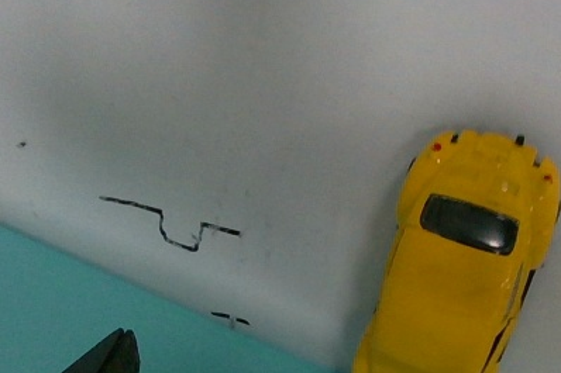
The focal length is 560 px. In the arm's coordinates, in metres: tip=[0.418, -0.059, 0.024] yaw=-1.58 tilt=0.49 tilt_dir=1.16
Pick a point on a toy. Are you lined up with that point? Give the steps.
Toy: pixel (464, 277)
Spot straight below the gripper: (436, 224)
Offset right in the image ≈ 0.010 m
Offset up in the image ≈ -0.012 m
Image right, in the arm's axes = (cos(yaw), sin(yaw)) = (cos(-1.58), sin(-1.58)) = (-0.009, -1.000)
Image up, in the arm's axes = (-sin(yaw), cos(yaw)) = (1.000, -0.009)
Move = offset right · image right + offset up · image up = 0.010 · (-0.009, -1.000) + (-0.012) · (1.000, -0.009) = (-0.012, -0.010) m
Goal = tip + move = (0.418, -0.059) + (-0.012, -0.010) = (0.406, -0.069) m
Distance to move = √((-0.012)² + (-0.010)²) = 0.016 m
Lined up (within 0.02 m)? 0.016 < 0.02, so yes
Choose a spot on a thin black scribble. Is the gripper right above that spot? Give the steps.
Thin black scribble: pixel (162, 231)
Spot straight below the gripper: (436, 224)
Offset right in the image ≈ -0.120 m
Offset up in the image ≈ -0.034 m
Image right, in the arm's axes = (cos(yaw), sin(yaw)) = (cos(-1.58), sin(-1.58)) = (-0.009, -1.000)
Image up, in the arm's axes = (-sin(yaw), cos(yaw)) = (1.000, -0.009)
Move = offset right · image right + offset up · image up = -0.120 · (-0.009, -1.000) + (-0.034) · (1.000, -0.009) = (-0.033, 0.120) m
Goal = tip + move = (0.418, -0.059) + (-0.033, 0.120) = (0.385, 0.061) m
Distance to move = √((-0.033)² + 0.120²) = 0.124 m
Lined up (within 0.02 m)? 0.124 ≥ 0.02, so no
